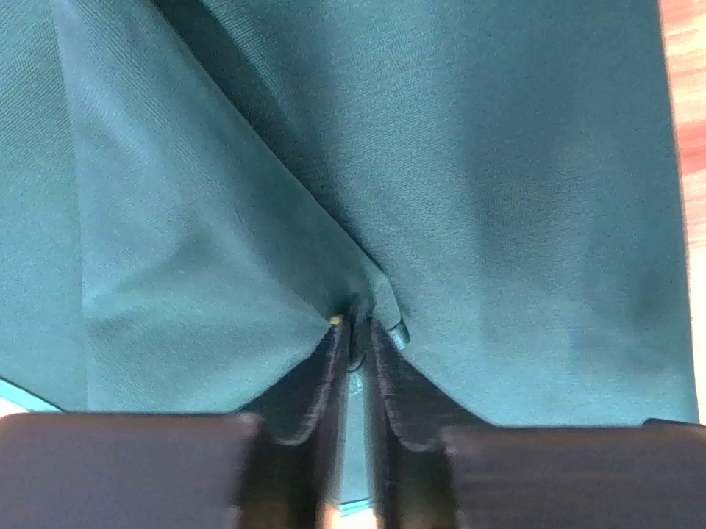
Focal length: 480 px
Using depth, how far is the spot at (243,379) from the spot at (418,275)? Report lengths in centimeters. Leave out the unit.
7.4
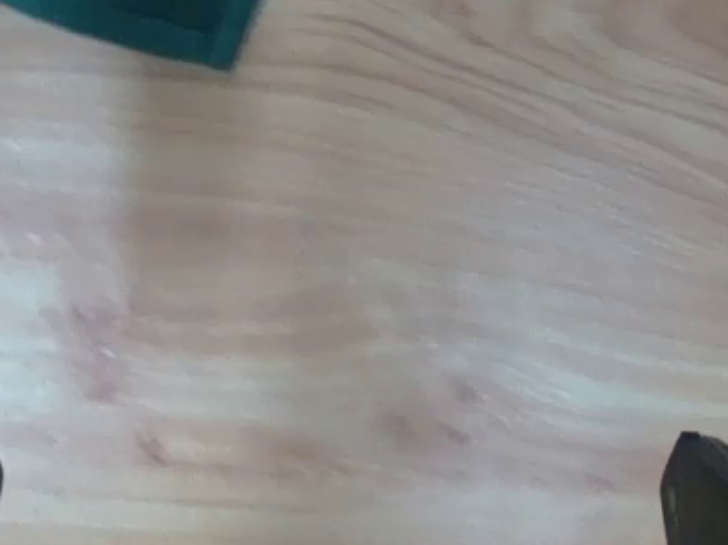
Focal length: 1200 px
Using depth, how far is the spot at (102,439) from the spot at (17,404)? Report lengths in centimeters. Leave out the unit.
2.2
